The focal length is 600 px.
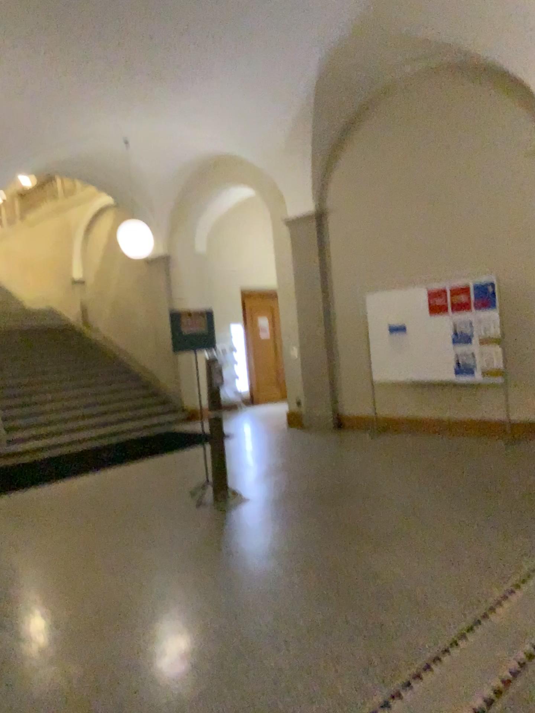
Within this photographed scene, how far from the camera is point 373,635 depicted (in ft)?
9.25

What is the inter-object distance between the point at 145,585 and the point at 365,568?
134cm

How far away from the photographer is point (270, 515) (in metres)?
4.77

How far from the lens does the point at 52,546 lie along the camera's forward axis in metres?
4.43

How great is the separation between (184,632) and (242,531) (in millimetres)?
1464

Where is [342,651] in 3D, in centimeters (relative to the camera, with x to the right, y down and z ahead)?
(35, 137, 269)

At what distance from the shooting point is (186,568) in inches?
150

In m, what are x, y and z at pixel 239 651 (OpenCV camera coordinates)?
(-0.12, 1.41, 2.76)

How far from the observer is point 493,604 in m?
3.04

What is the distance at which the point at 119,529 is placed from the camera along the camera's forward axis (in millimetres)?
4723

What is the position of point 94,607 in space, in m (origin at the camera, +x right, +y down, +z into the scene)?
(-0.97, 1.46, 3.35)

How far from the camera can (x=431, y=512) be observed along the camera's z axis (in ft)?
14.7

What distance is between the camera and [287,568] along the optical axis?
145 inches

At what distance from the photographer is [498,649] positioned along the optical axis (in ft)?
8.68
